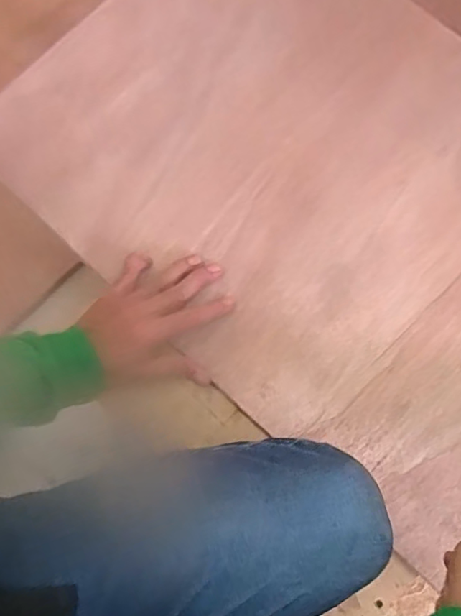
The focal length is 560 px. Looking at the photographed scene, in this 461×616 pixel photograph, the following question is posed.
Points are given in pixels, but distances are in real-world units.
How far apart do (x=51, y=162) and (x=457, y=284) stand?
490mm

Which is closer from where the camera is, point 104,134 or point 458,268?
point 458,268

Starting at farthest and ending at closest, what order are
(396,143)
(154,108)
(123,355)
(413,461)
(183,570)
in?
(154,108), (396,143), (123,355), (413,461), (183,570)

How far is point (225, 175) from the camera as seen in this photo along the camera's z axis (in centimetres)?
69.6

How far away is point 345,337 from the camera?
0.595m

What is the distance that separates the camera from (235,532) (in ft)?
1.288

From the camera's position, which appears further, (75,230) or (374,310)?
(75,230)

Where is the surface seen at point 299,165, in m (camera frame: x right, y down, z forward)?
(0.084, -0.157, 0.683)

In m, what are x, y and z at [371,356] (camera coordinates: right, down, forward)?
(0.151, 0.052, 0.582)

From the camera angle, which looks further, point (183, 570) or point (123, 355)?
point (123, 355)

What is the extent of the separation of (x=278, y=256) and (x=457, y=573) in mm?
397

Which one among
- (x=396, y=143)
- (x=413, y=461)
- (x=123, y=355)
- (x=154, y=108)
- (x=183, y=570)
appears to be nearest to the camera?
(x=183, y=570)

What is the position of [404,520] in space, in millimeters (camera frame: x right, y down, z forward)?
(172, 210, 511)

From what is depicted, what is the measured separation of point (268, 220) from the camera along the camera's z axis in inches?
26.24

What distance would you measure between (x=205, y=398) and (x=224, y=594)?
9.83 inches

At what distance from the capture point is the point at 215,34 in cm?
76.1

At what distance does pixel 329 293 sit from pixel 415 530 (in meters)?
0.266

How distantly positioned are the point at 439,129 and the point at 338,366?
0.302m

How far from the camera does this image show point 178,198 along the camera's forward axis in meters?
0.697

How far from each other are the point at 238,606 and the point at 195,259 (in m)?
0.373

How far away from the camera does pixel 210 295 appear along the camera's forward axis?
2.085 feet

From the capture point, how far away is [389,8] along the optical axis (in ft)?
2.428

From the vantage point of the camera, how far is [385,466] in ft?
1.757
